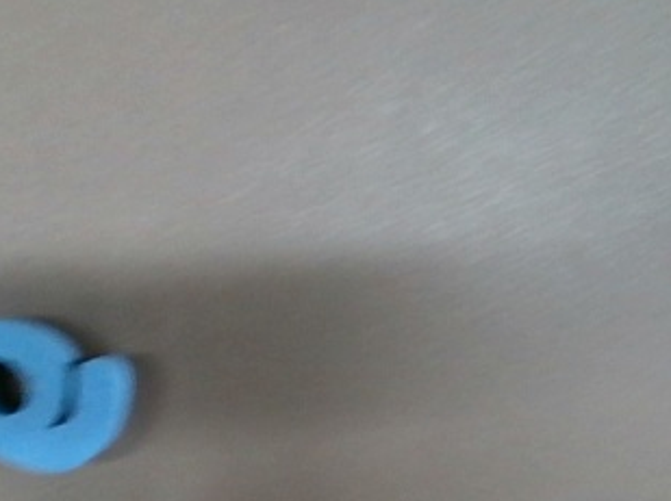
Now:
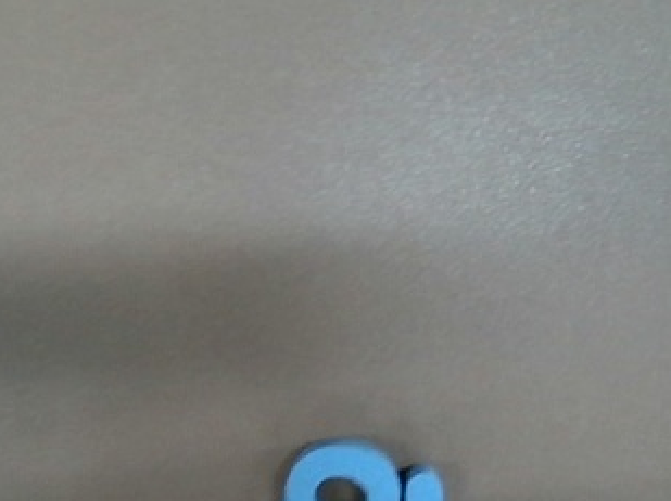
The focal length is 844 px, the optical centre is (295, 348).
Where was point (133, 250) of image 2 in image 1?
out of view
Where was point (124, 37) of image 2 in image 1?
out of view
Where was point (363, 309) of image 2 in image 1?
[39, 160]
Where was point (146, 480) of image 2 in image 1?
out of view
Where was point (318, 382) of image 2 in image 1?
out of view
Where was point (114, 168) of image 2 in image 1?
out of view
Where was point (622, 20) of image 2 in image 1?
out of view
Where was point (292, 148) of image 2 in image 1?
out of view
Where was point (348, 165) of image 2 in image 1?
out of view
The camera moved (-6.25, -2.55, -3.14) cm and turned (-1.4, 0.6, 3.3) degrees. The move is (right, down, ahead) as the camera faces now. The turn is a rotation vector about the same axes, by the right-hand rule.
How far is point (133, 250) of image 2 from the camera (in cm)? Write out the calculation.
Match in image 1: out of view, so can't triangulate
Depth ≈ 17.6 cm
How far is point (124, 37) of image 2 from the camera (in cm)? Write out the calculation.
Match in image 1: out of view, so can't triangulate
Depth ≈ 17.0 cm
